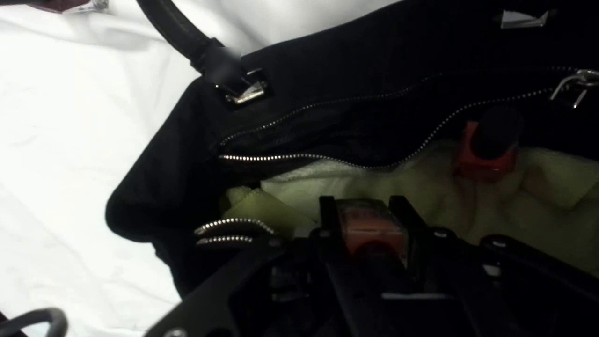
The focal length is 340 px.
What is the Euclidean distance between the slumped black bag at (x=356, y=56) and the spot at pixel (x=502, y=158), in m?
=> About 0.090m.
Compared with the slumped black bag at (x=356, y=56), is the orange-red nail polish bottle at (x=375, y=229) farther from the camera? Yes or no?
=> No.
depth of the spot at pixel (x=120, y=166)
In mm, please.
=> About 319mm.
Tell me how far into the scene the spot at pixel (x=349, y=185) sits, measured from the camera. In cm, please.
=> About 23.3cm.
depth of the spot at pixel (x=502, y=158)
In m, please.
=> About 0.173m.
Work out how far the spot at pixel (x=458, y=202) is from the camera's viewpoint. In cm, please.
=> About 20.7cm.
